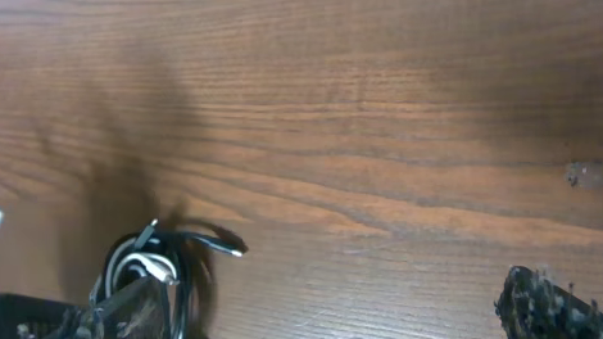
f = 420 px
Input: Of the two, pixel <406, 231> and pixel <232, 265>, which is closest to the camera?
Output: pixel <406, 231>
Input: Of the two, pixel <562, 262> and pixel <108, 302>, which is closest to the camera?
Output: pixel <108, 302>
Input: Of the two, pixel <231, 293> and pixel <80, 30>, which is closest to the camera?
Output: pixel <231, 293>
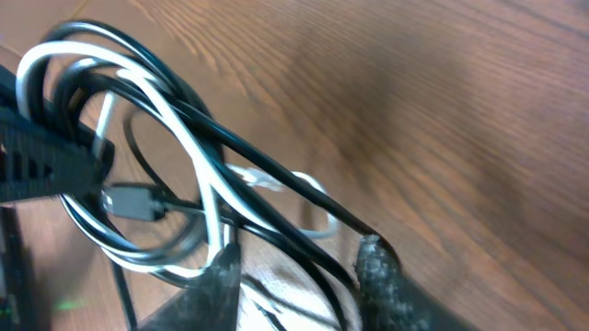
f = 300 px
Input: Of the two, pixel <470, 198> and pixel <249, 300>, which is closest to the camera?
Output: pixel <470, 198>
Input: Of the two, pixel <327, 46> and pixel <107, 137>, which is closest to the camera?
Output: pixel <327, 46>
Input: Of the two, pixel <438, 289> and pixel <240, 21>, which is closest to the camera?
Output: pixel <438, 289>
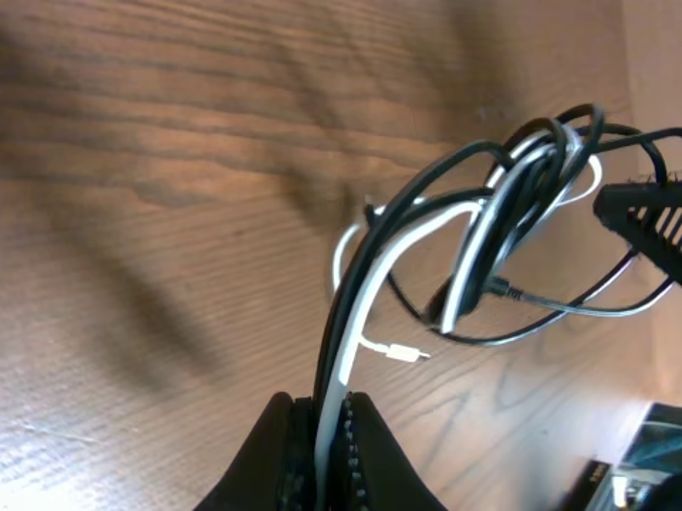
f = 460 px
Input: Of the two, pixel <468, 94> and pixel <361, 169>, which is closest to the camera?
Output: pixel <361, 169>
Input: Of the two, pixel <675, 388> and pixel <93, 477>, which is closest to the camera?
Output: pixel <93, 477>
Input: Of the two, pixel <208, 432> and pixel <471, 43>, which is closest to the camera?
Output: pixel <208, 432>
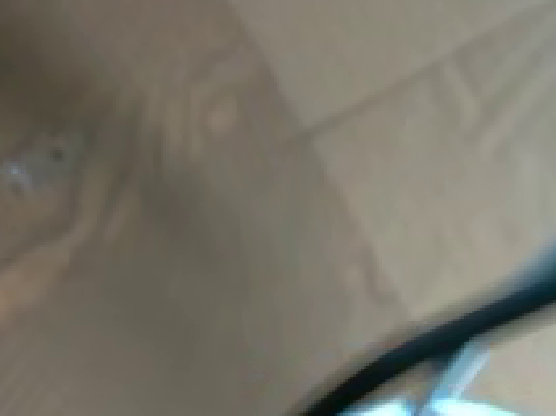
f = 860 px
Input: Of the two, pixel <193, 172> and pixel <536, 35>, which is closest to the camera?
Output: pixel <193, 172>
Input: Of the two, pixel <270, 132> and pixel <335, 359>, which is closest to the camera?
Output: pixel <335, 359>
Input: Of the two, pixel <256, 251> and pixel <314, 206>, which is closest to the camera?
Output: pixel <256, 251>
